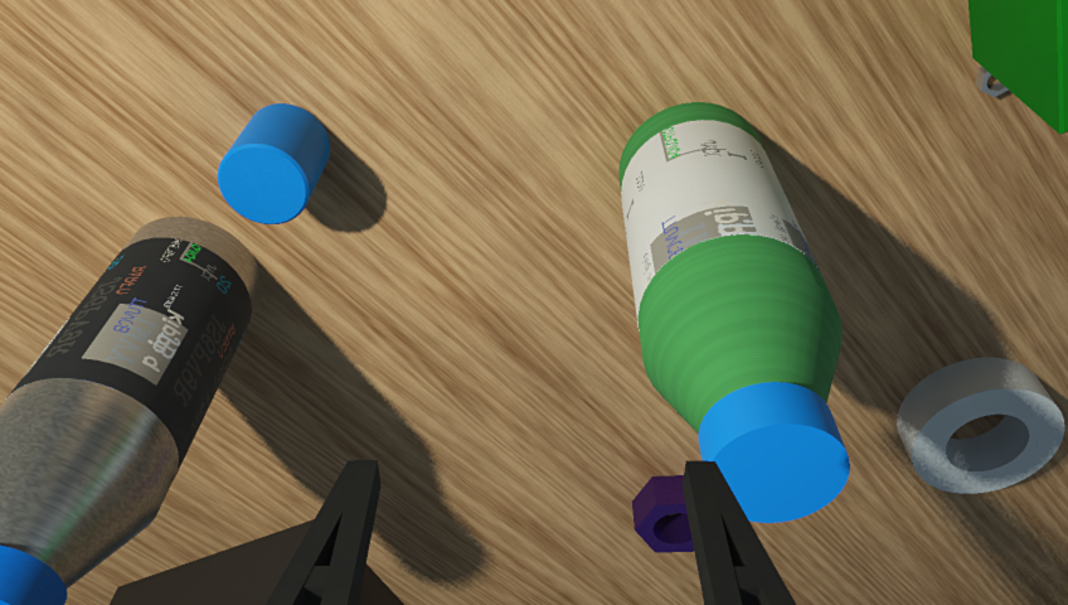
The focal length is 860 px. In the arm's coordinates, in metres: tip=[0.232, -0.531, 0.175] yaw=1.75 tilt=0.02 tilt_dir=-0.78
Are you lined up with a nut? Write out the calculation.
Nut: pixel (984, 86)
Going straight down, the gripper lands at: (543, 62)
Error right in the picture ≈ 0.141 m
Error up in the picture ≈ -0.004 m
Picture right, in the arm's axes = (cos(yaw), sin(yaw)) = (cos(1.75), sin(1.75)) = (-0.178, 0.984)
Picture up, in the arm's axes = (-sin(yaw), cos(yaw)) = (-0.984, -0.178)
Move = error right · picture right + error up · picture up = 0.141 · (-0.178, 0.984) + (-0.004) · (-0.984, -0.178) = (-0.021, 0.139) m
New position = tip + move = (0.232, -0.531) + (-0.021, 0.139) = (0.211, -0.392) m
Distance to move = √((-0.021)² + 0.139²) = 0.141 m
Lined up (within 0.02 m)? 0.141 ≥ 0.02, so no
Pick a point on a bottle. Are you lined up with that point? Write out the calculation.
Bottle: pixel (733, 309)
Going straight down, the gripper lands at: (543, 62)
Error right in the picture ≈ 0.045 m
Error up in the picture ≈ -0.018 m
Picture right, in the arm's axes = (cos(yaw), sin(yaw)) = (cos(1.75), sin(1.75)) = (-0.178, 0.984)
Picture up, in the arm's axes = (-sin(yaw), cos(yaw)) = (-0.984, -0.178)
Move = error right · picture right + error up · picture up = 0.045 · (-0.178, 0.984) + (-0.018) · (-0.984, -0.178) = (0.010, 0.047) m
New position = tip + move = (0.232, -0.531) + (0.010, 0.047) = (0.242, -0.484) m
Distance to move = √(0.010² + 0.047²) = 0.048 m
Lined up (within 0.02 m)? 0.048 ≥ 0.02, so no
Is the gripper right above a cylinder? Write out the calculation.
Cylinder: pixel (275, 164)
Going straight down, the gripper lands at: (543, 62)
Error right in the picture ≈ -0.082 m
Error up in the picture ≈ -0.021 m
Picture right, in the arm's axes = (cos(yaw), sin(yaw)) = (cos(1.75), sin(1.75)) = (-0.178, 0.984)
Picture up, in the arm's axes = (-sin(yaw), cos(yaw)) = (-0.984, -0.178)
Move = error right · picture right + error up · picture up = -0.082 · (-0.178, 0.984) + (-0.021) · (-0.984, -0.178) = (0.035, -0.077) m
New position = tip + move = (0.232, -0.531) + (0.035, -0.077) = (0.267, -0.608) m
Distance to move = √(0.035² + (-0.077)²) = 0.085 m
Lined up (within 0.02 m)? 0.085 ≥ 0.02, so no
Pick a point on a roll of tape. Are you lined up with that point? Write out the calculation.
Roll of tape: pixel (990, 449)
Going straight down, the gripper lands at: (543, 62)
Error right in the picture ≈ 0.189 m
Error up in the picture ≈ -0.160 m
Picture right, in the arm's axes = (cos(yaw), sin(yaw)) = (cos(1.75), sin(1.75)) = (-0.178, 0.984)
Picture up, in the arm's axes = (-sin(yaw), cos(yaw)) = (-0.984, -0.178)
Move = error right · picture right + error up · picture up = 0.189 · (-0.178, 0.984) + (-0.160) · (-0.984, -0.178) = (0.124, 0.214) m
New position = tip + move = (0.232, -0.531) + (0.124, 0.214) = (0.356, -0.317) m
Distance to move = √(0.124² + 0.214²) = 0.247 m
Lined up (within 0.02 m)? 0.247 ≥ 0.02, so no
